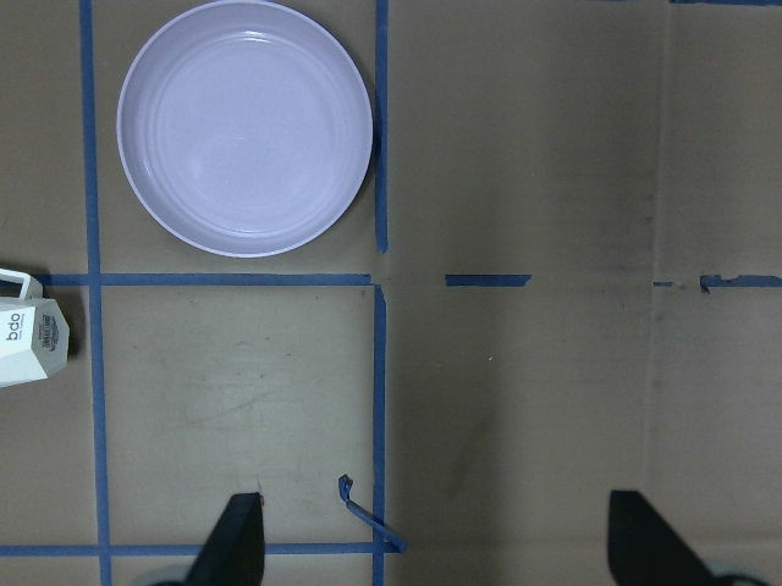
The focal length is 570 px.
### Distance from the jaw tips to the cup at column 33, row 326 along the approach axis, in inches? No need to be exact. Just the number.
10

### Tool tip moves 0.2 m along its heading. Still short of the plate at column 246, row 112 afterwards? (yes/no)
yes

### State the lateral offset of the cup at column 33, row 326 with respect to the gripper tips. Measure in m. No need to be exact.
left 0.28

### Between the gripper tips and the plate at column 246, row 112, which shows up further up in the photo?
the plate at column 246, row 112

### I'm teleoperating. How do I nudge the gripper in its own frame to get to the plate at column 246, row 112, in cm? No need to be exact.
left 13, up 17, forward 32

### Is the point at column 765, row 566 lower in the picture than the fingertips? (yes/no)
yes

